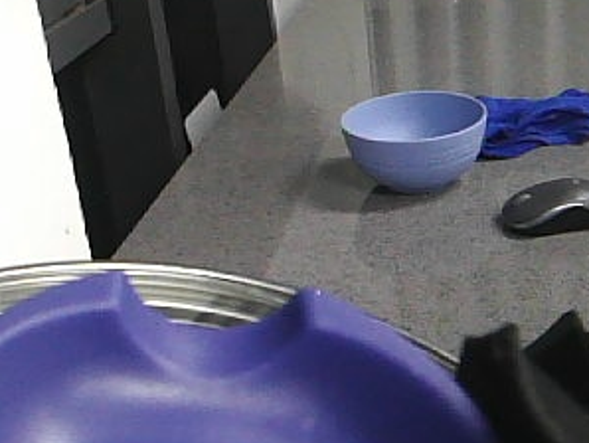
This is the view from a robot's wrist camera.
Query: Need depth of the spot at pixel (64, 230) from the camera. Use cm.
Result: 86.2 centimetres.
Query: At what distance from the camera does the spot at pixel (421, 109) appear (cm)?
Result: 104.6 centimetres.
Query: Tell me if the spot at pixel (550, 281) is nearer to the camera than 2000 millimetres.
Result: Yep.
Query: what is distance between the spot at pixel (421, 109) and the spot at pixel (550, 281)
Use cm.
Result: 29.0 centimetres.
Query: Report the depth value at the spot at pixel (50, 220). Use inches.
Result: 32.7 inches.
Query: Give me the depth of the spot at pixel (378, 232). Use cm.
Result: 93.4 centimetres.
